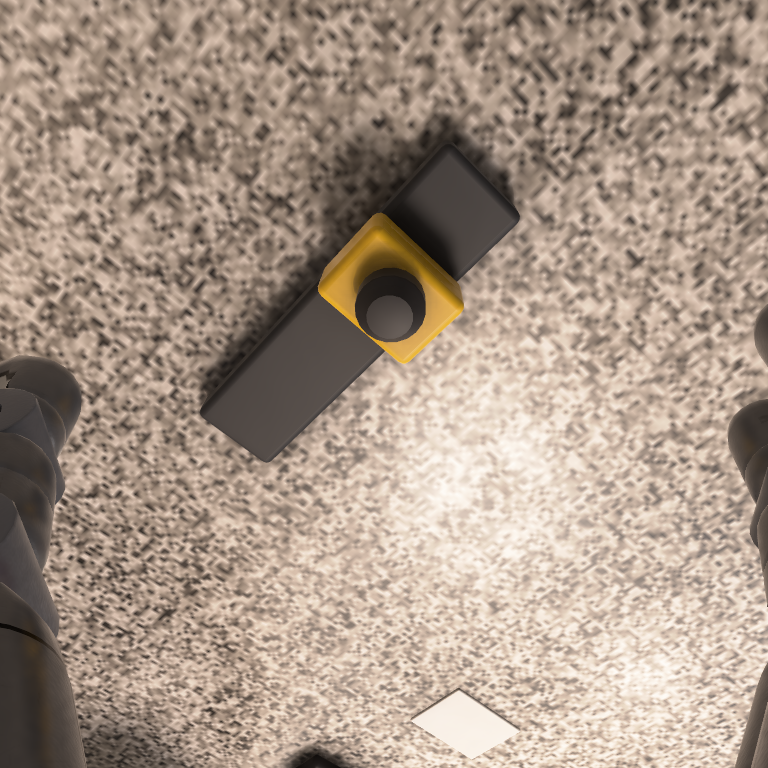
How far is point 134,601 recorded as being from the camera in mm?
322

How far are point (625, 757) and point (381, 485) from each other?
23.6cm

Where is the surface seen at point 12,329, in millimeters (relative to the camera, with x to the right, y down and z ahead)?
(-147, -22, 253)

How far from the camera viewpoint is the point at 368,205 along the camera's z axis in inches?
8.85

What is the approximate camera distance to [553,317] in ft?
0.79

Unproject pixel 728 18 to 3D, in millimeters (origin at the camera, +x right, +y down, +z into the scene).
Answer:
(105, -111, 194)

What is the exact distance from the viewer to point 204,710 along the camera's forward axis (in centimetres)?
36.1

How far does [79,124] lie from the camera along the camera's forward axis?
0.22 meters

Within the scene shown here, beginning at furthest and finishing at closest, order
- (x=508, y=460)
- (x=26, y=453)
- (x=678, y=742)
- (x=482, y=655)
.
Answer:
1. (x=678, y=742)
2. (x=482, y=655)
3. (x=508, y=460)
4. (x=26, y=453)

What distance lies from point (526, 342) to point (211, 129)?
137 mm

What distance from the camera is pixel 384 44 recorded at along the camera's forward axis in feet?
0.66

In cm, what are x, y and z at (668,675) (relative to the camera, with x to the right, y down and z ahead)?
(14.9, 15.2, 33.3)

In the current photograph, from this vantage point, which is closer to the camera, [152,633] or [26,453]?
[26,453]

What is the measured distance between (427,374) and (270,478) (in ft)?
0.28

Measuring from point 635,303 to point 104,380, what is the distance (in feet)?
0.69

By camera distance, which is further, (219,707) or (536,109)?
(219,707)

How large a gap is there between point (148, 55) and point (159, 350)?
0.11 m

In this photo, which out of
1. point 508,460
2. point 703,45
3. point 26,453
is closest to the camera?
point 26,453

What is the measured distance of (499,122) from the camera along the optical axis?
8.29 inches

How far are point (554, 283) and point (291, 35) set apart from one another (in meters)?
0.12

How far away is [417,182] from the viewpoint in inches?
8.16

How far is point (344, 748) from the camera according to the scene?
0.37m

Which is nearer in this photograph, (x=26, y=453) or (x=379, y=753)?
(x=26, y=453)
